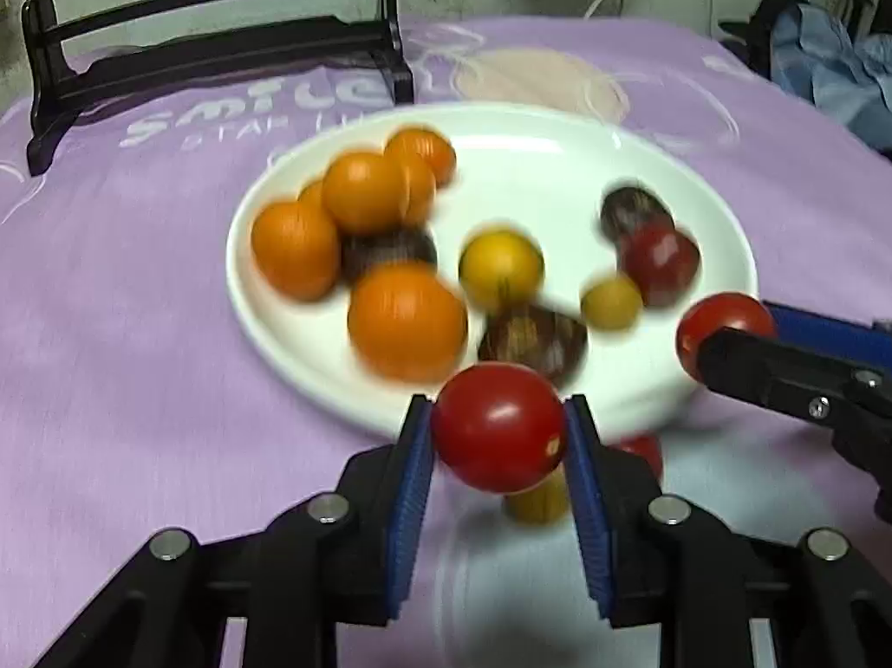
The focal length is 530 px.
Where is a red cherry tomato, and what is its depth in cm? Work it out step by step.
Location: (498, 438)
Endpoints: (498, 362), (498, 493)
Size in pixels = 493 − 362 = 131 px
Actual size ≈ 2.8 cm
Distance from the camera = focal length × actual size ÷ size in pixels = 530 × 2.8 ÷ 131 = 11.3 cm
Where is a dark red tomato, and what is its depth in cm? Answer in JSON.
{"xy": [661, 265], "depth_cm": 22.9}
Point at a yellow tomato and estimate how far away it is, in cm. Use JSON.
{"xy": [501, 265], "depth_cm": 21.8}
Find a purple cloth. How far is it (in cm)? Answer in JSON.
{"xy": [63, 417], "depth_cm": 17.0}
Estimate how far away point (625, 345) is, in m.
0.230
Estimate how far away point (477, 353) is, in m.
0.225
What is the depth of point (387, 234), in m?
0.233
